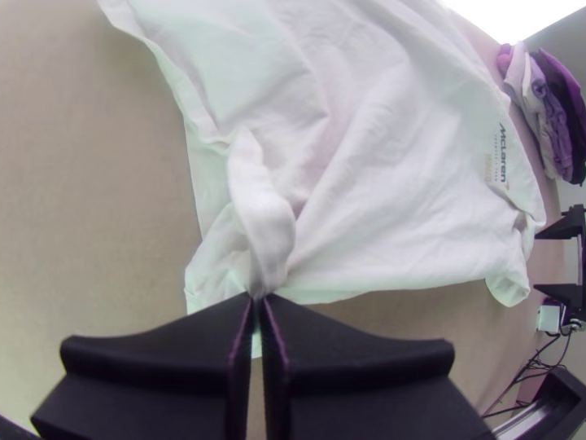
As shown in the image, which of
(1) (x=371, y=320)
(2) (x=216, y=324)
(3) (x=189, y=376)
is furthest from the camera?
(1) (x=371, y=320)

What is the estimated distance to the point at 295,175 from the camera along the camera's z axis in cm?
19.3

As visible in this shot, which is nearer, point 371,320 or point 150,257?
point 150,257

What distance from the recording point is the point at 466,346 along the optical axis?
0.913 ft

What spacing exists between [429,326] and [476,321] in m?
0.105

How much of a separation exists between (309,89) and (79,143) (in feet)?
0.602

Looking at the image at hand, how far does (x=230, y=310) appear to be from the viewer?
7.9cm

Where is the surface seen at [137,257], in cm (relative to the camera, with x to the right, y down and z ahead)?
(-10.2, 2.5, 16.4)

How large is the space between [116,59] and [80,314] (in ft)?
0.663

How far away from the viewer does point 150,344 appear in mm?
44

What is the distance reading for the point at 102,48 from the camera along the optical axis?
164 millimetres

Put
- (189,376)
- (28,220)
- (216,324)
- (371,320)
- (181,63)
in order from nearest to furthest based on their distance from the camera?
(189,376) → (216,324) → (28,220) → (181,63) → (371,320)

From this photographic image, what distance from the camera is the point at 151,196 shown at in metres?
0.172

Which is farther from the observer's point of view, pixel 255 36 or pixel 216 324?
pixel 255 36

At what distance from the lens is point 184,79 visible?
183 mm

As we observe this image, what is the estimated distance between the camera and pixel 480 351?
292 mm

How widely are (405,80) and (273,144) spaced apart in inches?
6.60

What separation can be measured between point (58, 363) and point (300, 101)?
0.275m

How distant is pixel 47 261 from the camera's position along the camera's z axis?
13.7cm

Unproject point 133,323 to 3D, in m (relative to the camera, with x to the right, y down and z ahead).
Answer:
(-0.105, 0.070, 0.157)

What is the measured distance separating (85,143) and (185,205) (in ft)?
0.302

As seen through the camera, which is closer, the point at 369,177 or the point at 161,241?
the point at 161,241

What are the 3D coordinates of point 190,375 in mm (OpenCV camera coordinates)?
(-15, 23, 35)
